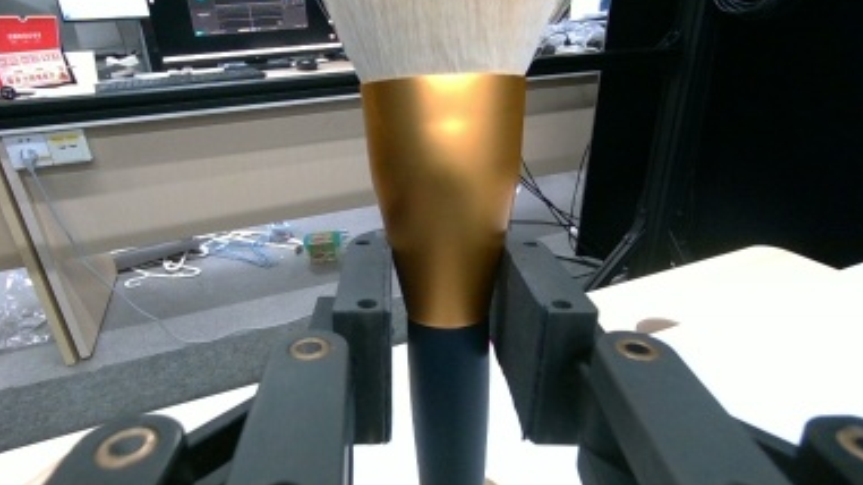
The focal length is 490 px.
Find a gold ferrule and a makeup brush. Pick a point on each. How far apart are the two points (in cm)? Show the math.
Gold ferrule: at (445, 118), depth ~ 7.1 cm
Makeup brush: at (438, 26), depth ~ 6.8 cm
Gap across the image ~ 1.2 cm
Depth gap = 7.1 - 6.8 = 0.3 cm
Distance = sqrt(gap across the image**2 + depth gap**2) = sqrt(1.2**2 + 0.3**2) = 1.2 cm
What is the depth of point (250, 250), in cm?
207.7
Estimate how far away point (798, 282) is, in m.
0.49
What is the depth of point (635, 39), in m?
1.17
